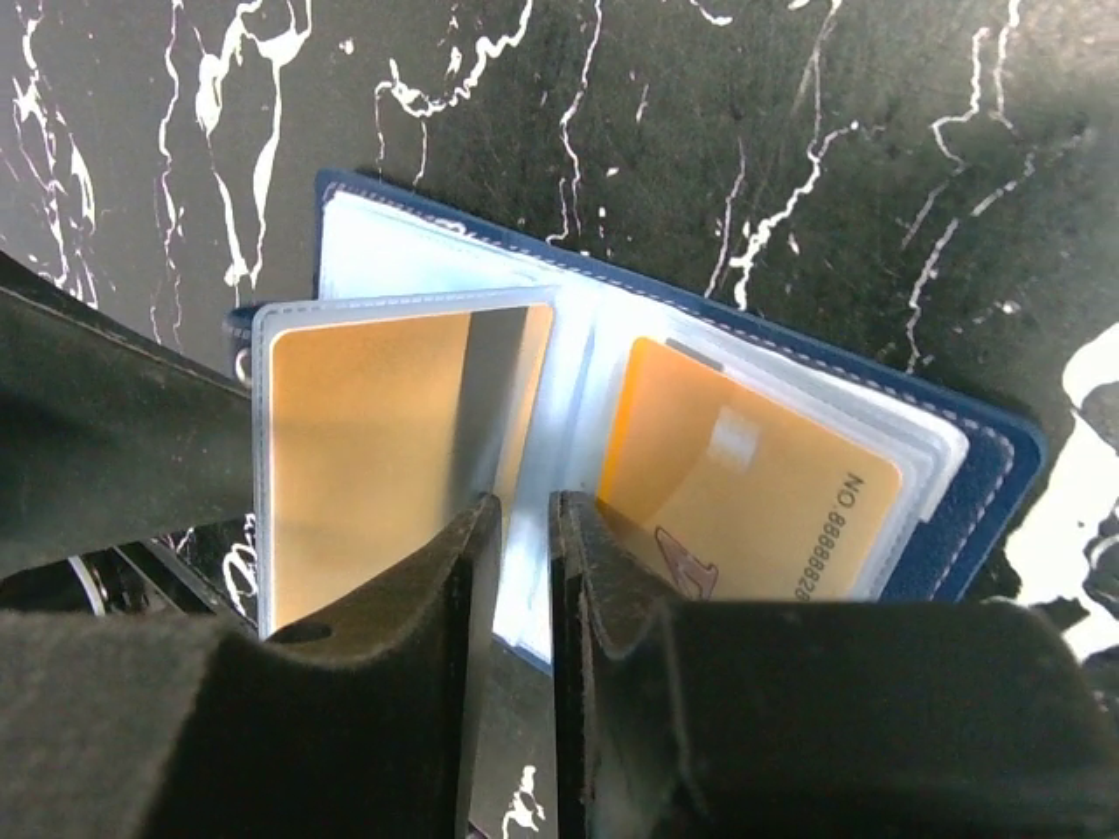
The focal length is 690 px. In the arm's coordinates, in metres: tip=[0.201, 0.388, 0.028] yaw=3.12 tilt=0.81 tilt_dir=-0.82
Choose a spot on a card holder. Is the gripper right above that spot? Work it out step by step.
Card holder: pixel (403, 257)
Spot straight below the gripper: (542, 492)
Gap right in the image ≈ -0.039 m
Gap up in the image ≈ 0.049 m
Image right, in the arm's axes = (cos(yaw), sin(yaw)) = (cos(3.12), sin(3.12)) = (-1.000, 0.022)
Image up, in the arm's axes = (-sin(yaw), cos(yaw)) = (-0.022, -1.000)
Move = gap right × image right + gap up × image up = -0.039 × (-1.000, 0.022) + 0.049 × (-0.022, -1.000) = (0.038, -0.050) m
Goal = tip + move = (0.201, 0.388) + (0.038, -0.050) = (0.239, 0.338) m
Distance to move = √(0.038² + (-0.050)²) = 0.063 m
Lined up (within 0.02 m)? 0.063 ≥ 0.02, so no
